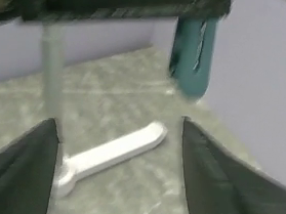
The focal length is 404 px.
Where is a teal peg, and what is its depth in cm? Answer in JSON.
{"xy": [193, 55], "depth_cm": 17.6}
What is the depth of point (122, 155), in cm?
61.1
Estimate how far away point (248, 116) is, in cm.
64.9
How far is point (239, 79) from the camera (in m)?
0.65
